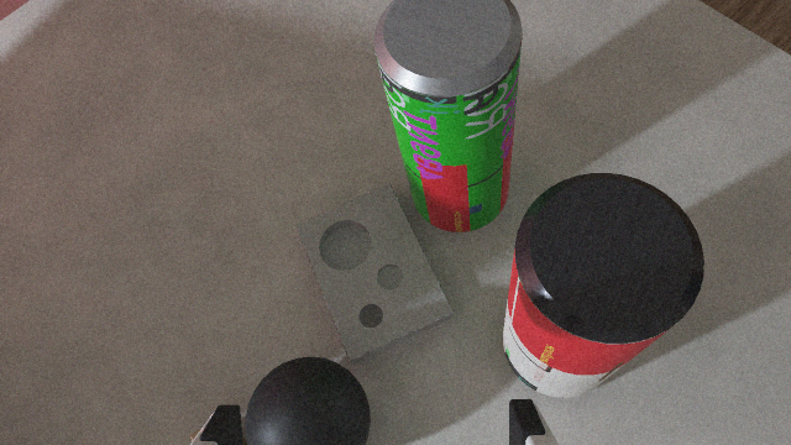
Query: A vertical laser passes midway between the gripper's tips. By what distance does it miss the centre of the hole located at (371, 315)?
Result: Around 7 cm
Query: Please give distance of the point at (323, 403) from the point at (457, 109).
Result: Around 13 cm
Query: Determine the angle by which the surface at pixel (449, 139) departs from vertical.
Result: Around 0 degrees
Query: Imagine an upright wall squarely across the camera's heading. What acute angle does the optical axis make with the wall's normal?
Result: Around 66 degrees
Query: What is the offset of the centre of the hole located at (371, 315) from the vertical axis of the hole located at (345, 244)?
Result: Around 4 cm
